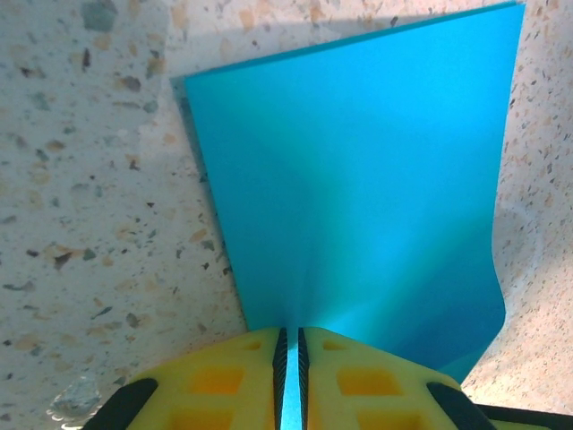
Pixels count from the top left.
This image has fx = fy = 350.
### how much deeper in the frame is point (x=525, y=140) than point (x=389, y=373)
In m, please. Tell me briefly.
It's 0.051 meters farther away.

### In this image, is point (x=171, y=202) over 0.2 meters away from the camera? Write 1 for yes and 0 for no.
0

### How far apart are point (x=270, y=288) and point (x=525, y=140) in real space, point to point in m? Tell me briefly.
Approximately 0.103 meters.

### Please tell me the depth of point (x=270, y=288) as seen from the camera. In m, please. Tell me briefly.
Its depth is about 0.083 meters.

### How far away from the viewer does point (x=302, y=44) sit in m? Tell me briefly.
Looks like 0.067 meters.

### Depth of point (x=409, y=141) from the viewer in m? Tell me briefly.
Around 0.089 meters.

